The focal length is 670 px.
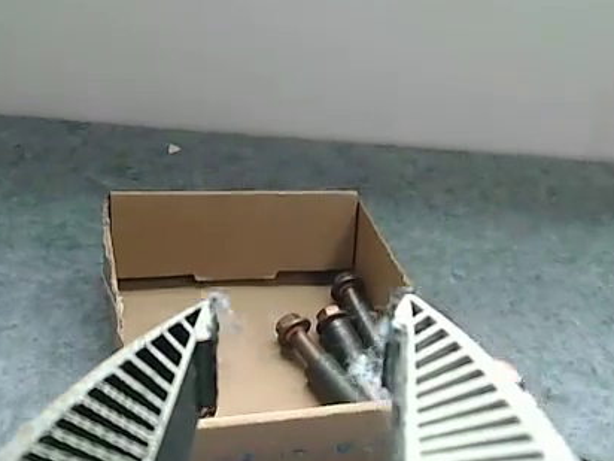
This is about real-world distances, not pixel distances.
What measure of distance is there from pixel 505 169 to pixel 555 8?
0.13 metres

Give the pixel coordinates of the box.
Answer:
[233, 231]

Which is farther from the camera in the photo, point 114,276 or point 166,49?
point 166,49

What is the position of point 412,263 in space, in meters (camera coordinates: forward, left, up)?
(0.455, -0.069, -0.022)

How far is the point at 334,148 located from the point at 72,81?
21.2cm

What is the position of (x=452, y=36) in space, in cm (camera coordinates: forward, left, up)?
(53.4, -11.3, 15.1)

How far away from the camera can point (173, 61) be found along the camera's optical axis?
0.49 m

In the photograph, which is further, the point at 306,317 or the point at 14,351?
the point at 306,317

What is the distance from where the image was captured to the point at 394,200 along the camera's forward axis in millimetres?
512

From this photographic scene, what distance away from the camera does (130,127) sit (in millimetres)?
508

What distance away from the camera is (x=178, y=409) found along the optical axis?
105 mm

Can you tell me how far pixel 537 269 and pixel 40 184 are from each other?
13.43 inches

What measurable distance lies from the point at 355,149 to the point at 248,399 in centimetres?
28.1

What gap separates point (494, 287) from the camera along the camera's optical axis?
0.45 meters

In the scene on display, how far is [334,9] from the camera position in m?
0.50

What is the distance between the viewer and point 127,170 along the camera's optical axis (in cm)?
46.2

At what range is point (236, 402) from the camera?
0.33m

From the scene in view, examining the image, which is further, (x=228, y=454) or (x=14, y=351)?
(x=14, y=351)
